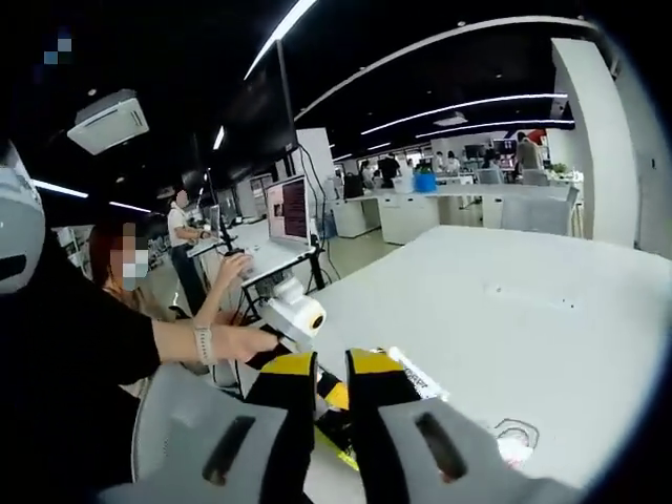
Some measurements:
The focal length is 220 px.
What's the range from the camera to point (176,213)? approx. 1.736 metres
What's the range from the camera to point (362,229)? approx. 3.836 metres
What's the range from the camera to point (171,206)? approx. 1.791 metres
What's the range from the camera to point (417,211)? approx. 2.640 metres
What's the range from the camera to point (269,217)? approx. 0.923 metres
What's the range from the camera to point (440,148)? approx. 4.718 metres
